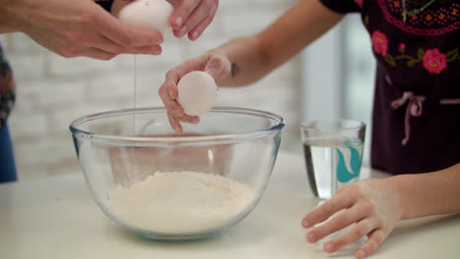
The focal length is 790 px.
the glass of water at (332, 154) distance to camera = 95.8 cm
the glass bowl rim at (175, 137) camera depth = 80.6 cm
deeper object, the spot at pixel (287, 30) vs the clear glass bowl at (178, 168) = the spot at pixel (287, 30)
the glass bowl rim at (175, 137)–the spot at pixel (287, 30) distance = 46.9 cm
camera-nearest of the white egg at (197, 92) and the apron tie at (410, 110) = the white egg
